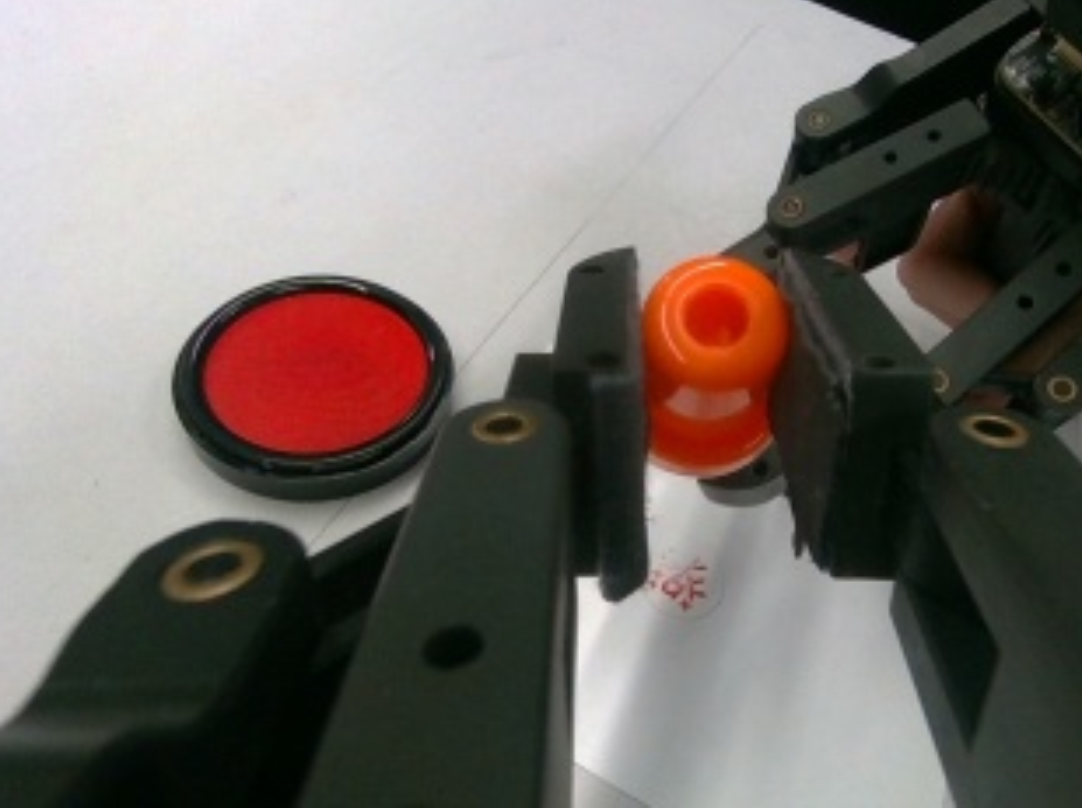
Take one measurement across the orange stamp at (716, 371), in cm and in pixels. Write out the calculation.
Actual size ~ 3.1 cm
Edge pixels: (716, 257), (716, 477)
Size in the image = 477 - 257 = 220 px
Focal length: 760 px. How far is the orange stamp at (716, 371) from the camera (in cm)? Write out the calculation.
Distance = focal length * actual size / size in the image = 760 * 3.1 / 220 = 10.7 cm
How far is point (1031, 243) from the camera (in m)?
0.18
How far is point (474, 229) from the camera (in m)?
0.27
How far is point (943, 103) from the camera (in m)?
0.17
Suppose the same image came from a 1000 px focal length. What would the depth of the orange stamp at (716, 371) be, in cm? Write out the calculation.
Distance = focal length * actual size / size in the image = 1000 * 3.1 / 220 = 14.1 cm
